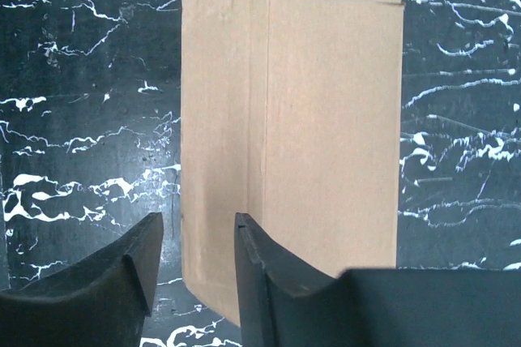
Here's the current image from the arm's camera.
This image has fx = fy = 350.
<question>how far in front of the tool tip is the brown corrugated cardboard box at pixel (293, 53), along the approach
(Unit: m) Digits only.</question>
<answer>0.101</answer>
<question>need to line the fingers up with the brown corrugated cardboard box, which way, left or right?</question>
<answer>right</answer>
